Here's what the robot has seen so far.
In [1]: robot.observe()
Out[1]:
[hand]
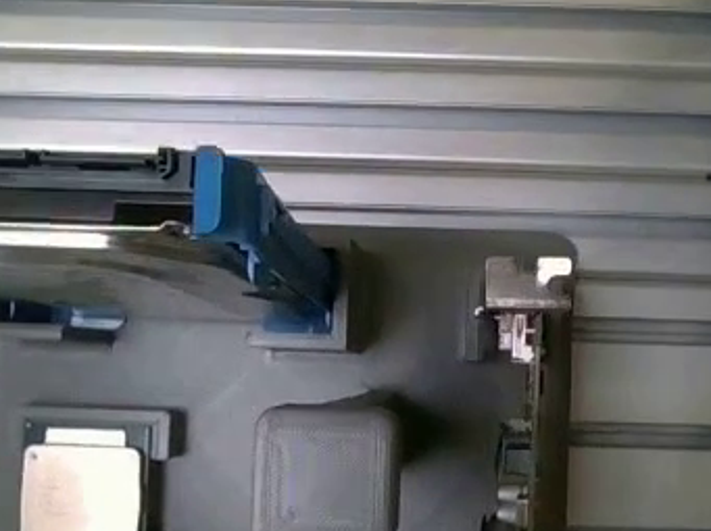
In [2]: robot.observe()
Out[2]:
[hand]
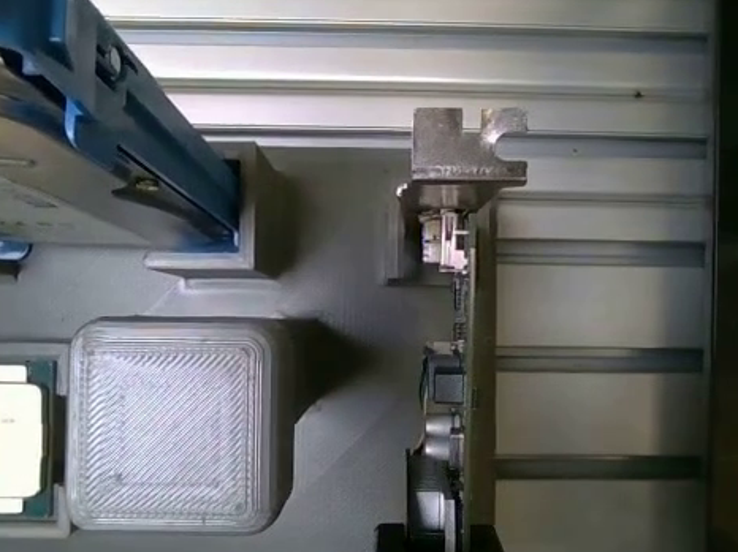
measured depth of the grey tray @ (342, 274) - 8.7 inches
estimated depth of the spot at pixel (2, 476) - 7.9 inches
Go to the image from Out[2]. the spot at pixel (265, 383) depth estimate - 3.1 inches
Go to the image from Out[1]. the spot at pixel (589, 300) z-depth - 11.8 inches
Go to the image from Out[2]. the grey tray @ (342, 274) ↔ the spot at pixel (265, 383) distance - 5.6 inches
